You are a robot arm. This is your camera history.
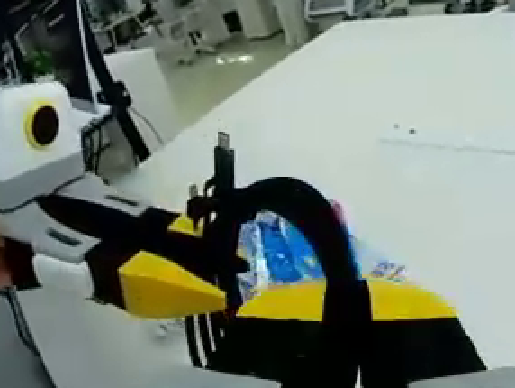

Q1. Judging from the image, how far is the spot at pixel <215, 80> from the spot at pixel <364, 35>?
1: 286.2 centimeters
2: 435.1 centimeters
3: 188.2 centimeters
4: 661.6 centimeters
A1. 1

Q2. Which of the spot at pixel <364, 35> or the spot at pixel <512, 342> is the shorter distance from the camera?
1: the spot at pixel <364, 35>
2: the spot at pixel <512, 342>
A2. 2

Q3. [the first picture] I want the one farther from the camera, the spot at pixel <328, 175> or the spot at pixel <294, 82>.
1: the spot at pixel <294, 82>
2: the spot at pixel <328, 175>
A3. 1

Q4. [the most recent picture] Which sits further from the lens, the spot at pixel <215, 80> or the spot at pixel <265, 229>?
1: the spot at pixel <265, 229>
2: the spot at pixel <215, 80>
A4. 2

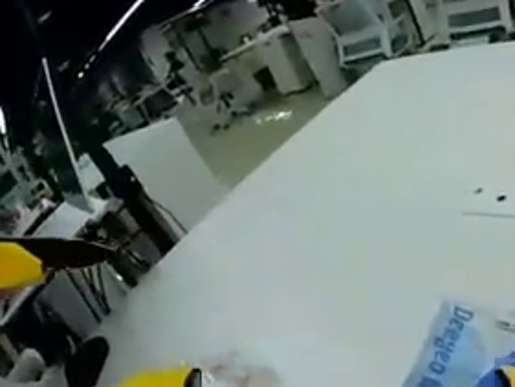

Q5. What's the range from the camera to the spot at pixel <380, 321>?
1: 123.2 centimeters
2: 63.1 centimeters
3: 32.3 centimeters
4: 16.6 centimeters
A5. 3

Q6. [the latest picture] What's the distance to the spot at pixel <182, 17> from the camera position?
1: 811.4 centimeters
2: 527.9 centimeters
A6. 2

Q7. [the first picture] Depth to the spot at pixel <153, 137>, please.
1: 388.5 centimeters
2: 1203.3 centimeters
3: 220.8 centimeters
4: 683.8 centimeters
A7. 3

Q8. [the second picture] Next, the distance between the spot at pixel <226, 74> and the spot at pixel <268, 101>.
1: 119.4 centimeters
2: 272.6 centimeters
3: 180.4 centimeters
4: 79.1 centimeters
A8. 4

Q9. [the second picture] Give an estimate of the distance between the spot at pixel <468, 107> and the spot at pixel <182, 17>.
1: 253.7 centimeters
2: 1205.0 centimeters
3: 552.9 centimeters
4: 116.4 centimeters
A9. 3

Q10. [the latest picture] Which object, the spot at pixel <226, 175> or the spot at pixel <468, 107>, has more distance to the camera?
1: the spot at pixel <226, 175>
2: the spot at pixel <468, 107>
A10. 1

